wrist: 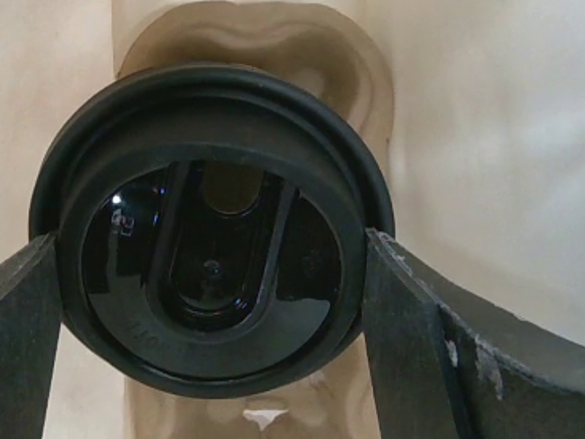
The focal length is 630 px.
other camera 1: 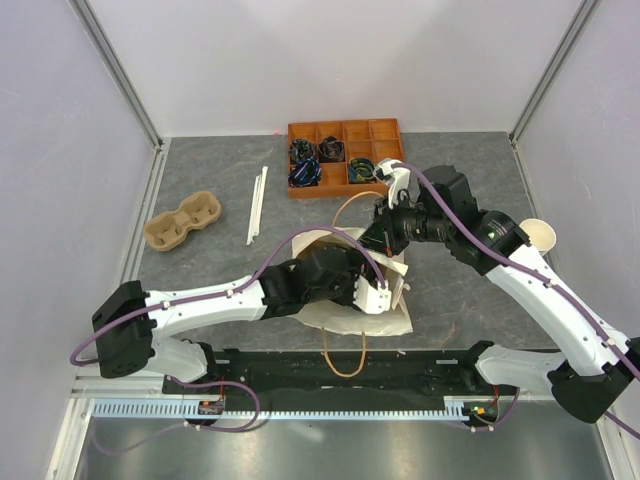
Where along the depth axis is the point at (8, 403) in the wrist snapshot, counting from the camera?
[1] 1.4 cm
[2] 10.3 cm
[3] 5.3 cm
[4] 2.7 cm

2

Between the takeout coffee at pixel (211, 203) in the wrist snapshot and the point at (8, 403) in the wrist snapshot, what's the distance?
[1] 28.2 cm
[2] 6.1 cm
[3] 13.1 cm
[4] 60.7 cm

2

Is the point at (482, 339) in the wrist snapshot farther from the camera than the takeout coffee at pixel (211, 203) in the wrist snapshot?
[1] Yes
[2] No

2

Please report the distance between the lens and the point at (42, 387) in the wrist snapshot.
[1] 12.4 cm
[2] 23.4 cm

1

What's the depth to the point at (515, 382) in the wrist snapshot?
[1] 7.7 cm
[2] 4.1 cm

1

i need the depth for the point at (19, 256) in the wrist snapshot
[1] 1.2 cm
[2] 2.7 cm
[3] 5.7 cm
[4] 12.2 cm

4

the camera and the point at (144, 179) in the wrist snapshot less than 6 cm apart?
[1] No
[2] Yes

1

